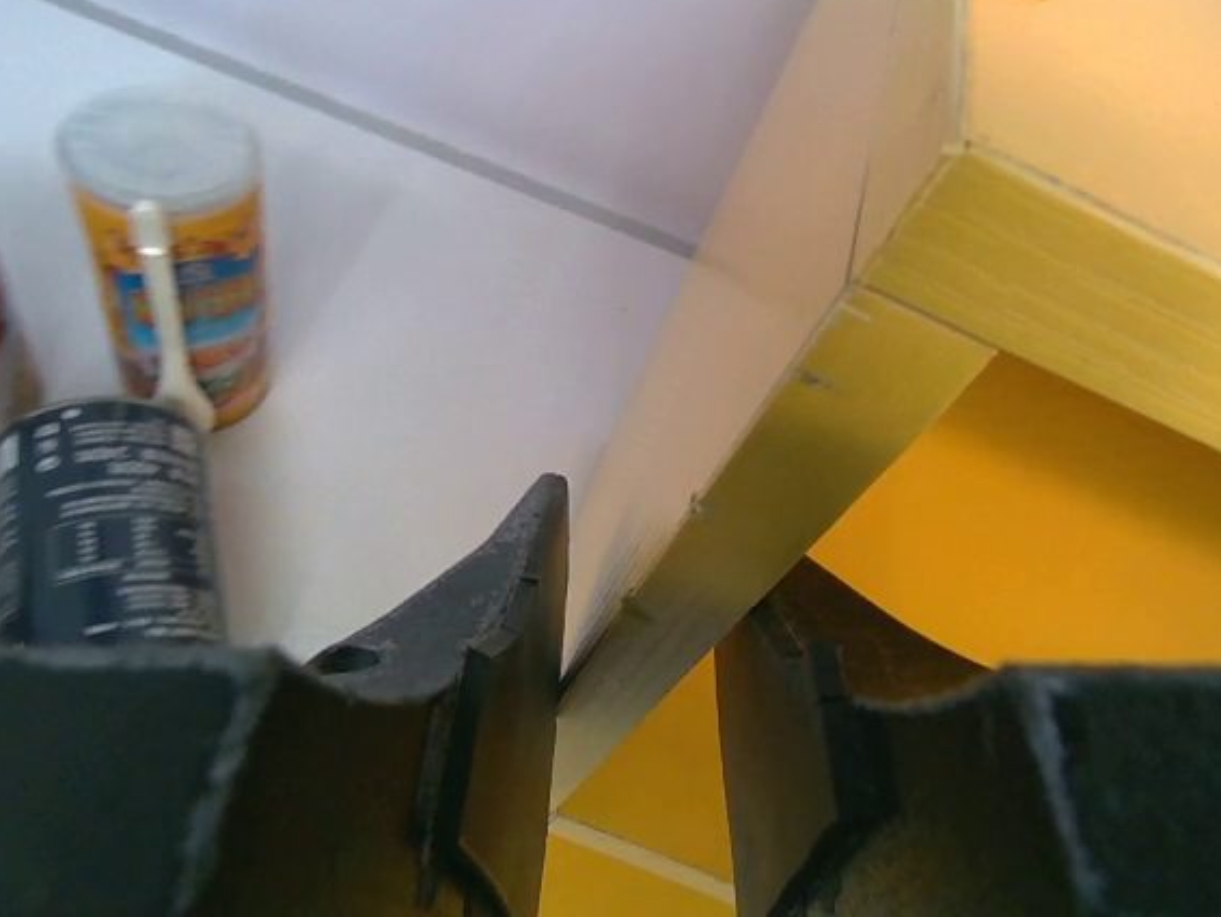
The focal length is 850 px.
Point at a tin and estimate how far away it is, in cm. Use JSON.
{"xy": [139, 145], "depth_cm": 29.9}
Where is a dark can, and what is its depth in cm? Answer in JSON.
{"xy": [100, 490], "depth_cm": 29.2}
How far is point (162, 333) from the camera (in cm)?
33.1
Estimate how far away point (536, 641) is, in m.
0.082
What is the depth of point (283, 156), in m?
0.525
